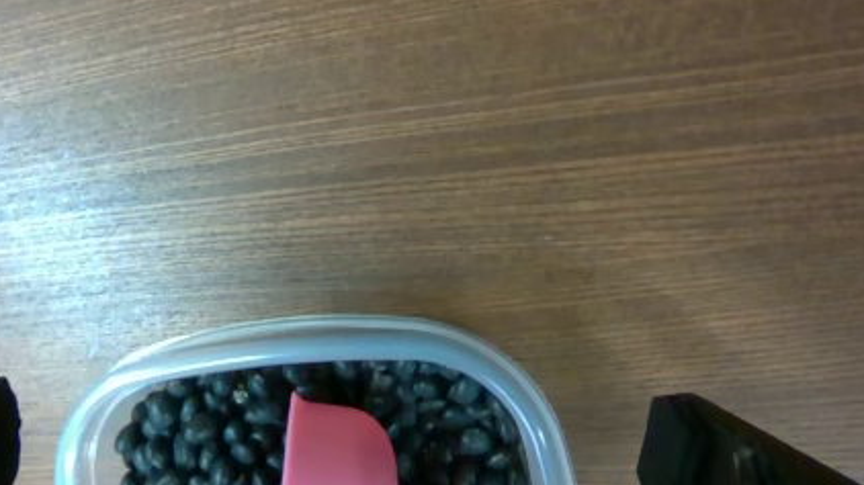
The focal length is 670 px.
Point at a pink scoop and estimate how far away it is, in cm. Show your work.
Position in the image: (340, 465)
Edge pixels: (283, 472), (396, 472)
Apparent size = 396 - 283 = 113 px
Real size ≈ 3.4 cm
Distance from the camera = focal length × real size / apparent size = 670 × 3.4 / 113 = 20.2 cm
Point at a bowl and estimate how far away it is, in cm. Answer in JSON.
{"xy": [310, 338], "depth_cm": 19.8}
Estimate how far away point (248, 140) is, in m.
0.280
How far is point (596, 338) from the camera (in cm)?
24.3
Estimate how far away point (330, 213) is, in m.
0.270
